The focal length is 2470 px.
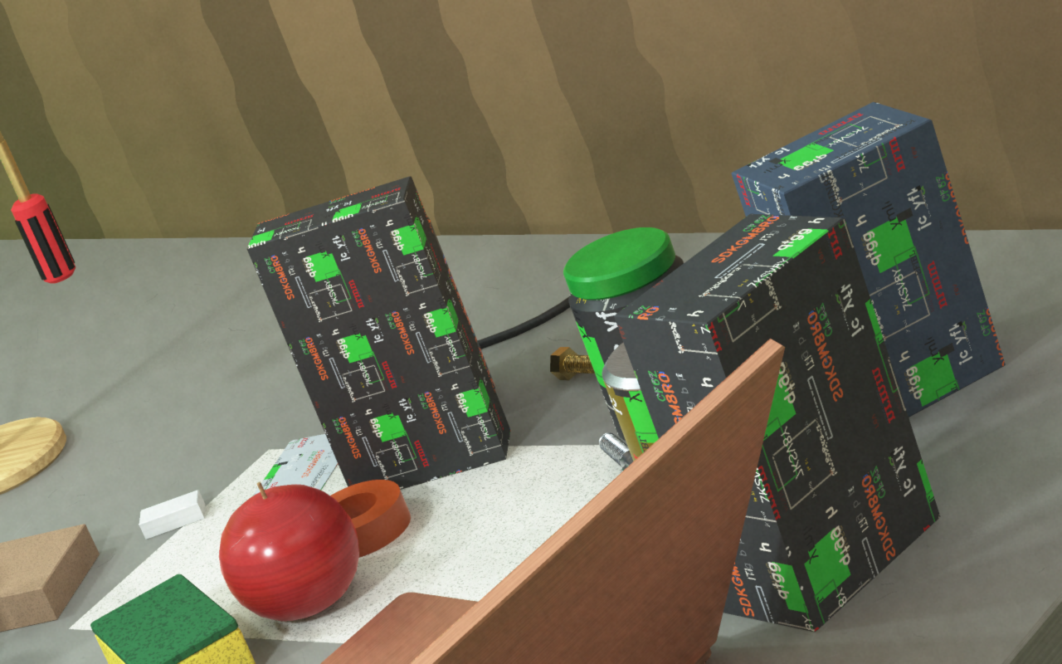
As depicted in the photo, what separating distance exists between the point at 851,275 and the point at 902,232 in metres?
0.15

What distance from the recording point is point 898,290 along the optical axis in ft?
4.50

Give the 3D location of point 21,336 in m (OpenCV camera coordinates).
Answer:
(-0.426, 0.004, 2.069)

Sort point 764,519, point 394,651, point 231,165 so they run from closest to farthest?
1. point 764,519
2. point 394,651
3. point 231,165

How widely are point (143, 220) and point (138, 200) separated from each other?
22 millimetres

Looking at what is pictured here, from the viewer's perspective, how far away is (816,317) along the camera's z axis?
3.965 feet

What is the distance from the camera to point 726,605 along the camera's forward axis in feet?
4.15

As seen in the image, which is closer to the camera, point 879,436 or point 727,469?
point 727,469

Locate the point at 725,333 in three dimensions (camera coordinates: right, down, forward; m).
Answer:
(0.092, 0.001, 1.167)

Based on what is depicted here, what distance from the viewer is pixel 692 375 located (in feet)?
3.89

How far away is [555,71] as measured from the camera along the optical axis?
6.287ft

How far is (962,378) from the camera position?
4.598ft

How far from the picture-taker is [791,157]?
1373 millimetres

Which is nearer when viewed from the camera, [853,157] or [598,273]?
[853,157]

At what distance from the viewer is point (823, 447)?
3.997ft

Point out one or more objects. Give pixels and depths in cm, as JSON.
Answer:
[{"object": "block", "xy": [172, 515], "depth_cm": 159.9}, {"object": "screwdriver", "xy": [37, 226], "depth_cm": 169.7}]

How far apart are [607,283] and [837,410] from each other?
23.6cm

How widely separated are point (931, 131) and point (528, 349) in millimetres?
405
